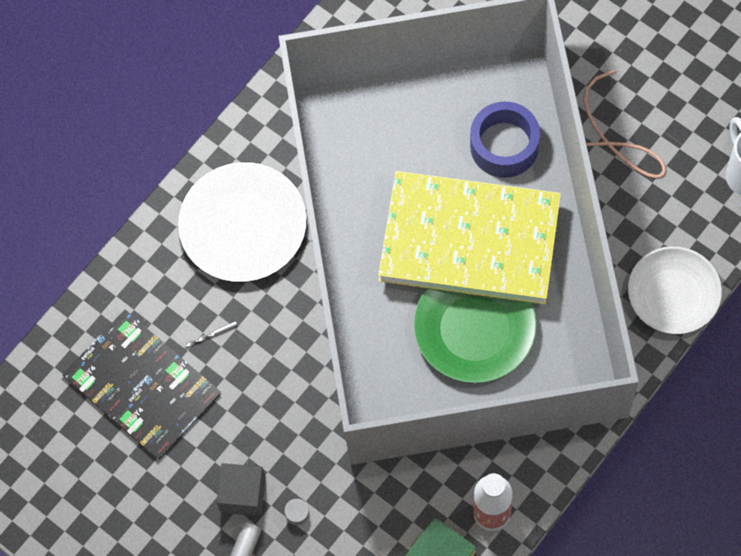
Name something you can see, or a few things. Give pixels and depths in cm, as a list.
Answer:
- book (469,237): 289.9 cm

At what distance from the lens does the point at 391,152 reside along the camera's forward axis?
9.846ft

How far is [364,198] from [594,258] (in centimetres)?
36.0

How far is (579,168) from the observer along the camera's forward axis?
2863mm

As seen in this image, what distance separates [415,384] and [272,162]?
1.344 feet

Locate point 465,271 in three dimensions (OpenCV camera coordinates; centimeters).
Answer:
(13.7, -0.9, 288.0)

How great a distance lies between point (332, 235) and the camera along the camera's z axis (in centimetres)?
295.9

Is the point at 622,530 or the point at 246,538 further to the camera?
the point at 622,530

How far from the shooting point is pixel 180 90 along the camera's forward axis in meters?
4.090

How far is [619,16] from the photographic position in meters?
3.067

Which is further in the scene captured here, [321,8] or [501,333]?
[321,8]

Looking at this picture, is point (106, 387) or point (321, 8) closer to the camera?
point (106, 387)

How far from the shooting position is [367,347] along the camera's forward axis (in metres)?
2.896

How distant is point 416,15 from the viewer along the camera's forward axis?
9.487 feet

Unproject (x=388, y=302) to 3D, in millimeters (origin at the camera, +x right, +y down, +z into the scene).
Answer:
(26, 35, 2919)

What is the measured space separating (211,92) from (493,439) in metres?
1.476

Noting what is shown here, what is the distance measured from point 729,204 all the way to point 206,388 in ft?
2.667

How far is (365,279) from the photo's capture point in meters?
2.932
